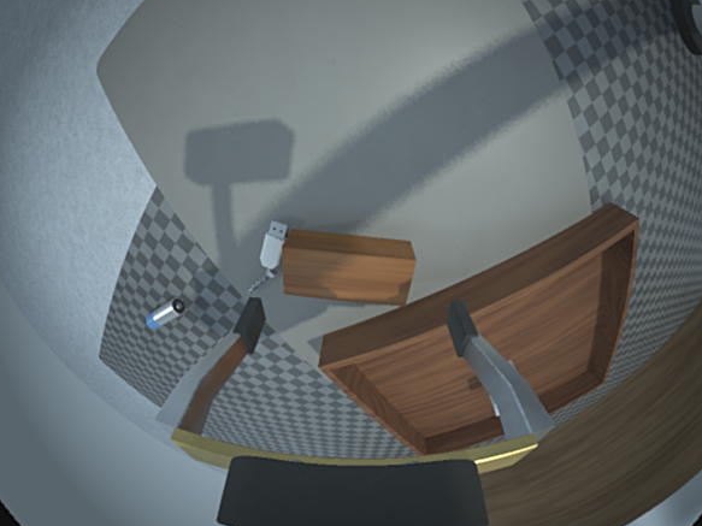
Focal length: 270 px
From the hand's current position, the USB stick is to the left.
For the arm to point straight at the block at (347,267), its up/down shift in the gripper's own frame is 0.6 cm up.
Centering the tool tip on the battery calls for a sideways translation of 19.3 cm to the left.
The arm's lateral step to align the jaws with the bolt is 7.6 cm to the left.
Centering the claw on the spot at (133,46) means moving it 18.3 cm to the left and 18.5 cm up.
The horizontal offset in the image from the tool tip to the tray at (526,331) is 17.8 cm to the right.
